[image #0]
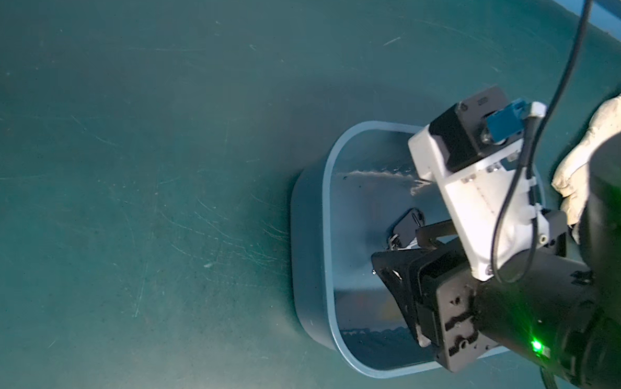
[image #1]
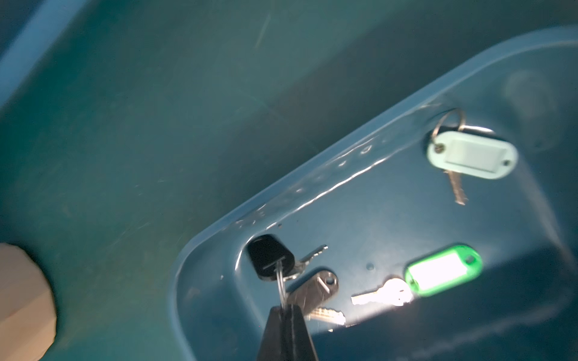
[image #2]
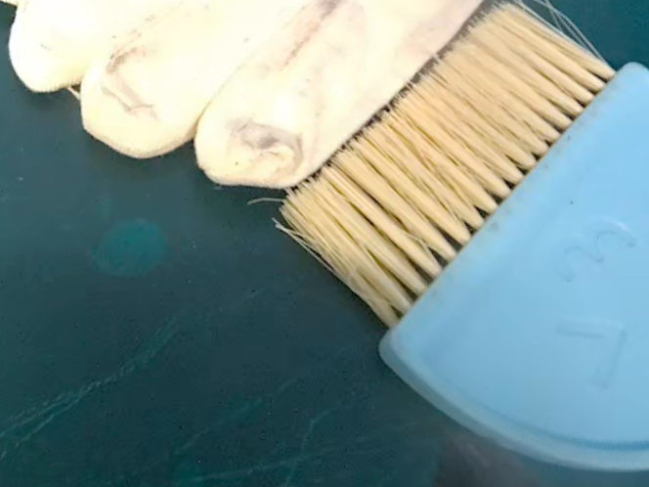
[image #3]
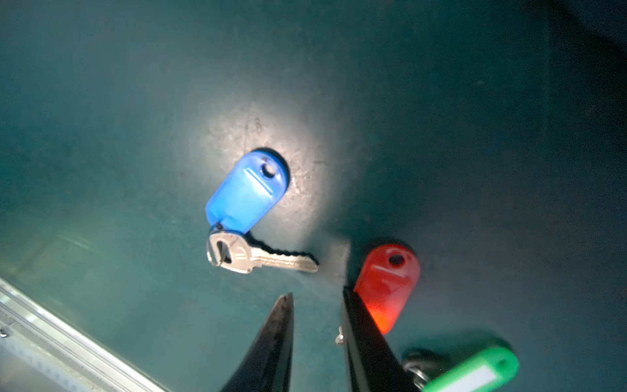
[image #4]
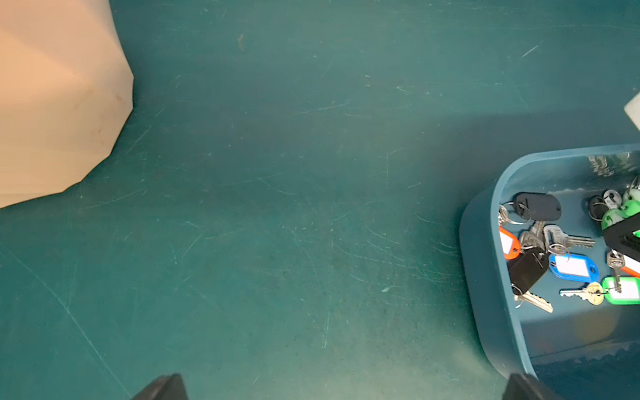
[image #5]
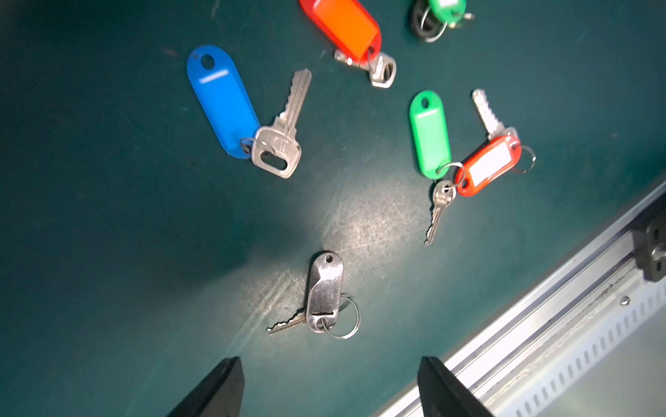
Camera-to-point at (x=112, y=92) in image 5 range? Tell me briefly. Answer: Somewhere near 0.110 m.
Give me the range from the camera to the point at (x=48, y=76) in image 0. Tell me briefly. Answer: 0.202 m or so.
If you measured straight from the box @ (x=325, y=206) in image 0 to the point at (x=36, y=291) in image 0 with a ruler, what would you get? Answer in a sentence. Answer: I'd say 0.183 m.
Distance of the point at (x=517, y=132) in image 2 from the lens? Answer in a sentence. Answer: The point at (x=517, y=132) in image 2 sits about 0.222 m away.
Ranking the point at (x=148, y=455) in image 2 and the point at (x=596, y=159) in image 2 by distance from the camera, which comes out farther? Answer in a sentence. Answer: I'd go with the point at (x=596, y=159) in image 2.
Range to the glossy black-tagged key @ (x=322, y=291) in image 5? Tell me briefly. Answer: Approximately 0.151 m.
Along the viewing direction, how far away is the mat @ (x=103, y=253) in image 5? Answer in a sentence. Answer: I'd say 0.120 m.
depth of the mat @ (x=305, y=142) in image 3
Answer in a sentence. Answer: The depth is 0.083 m.
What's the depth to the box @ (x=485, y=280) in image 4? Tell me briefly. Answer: Somewhere near 0.230 m.
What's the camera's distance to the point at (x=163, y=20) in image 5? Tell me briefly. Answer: 0.110 m, roughly.
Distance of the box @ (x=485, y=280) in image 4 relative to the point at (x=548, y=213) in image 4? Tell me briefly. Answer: Around 0.106 m, point to point.
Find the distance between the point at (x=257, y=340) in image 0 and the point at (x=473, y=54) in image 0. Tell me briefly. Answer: Roughly 0.373 m in a straight line.
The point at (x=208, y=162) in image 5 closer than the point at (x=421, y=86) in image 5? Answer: yes
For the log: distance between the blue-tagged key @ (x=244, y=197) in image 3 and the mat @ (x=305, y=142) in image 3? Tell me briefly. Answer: About 0.034 m.
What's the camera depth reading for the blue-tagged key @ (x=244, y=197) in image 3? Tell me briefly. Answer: Depth: 0.093 m.
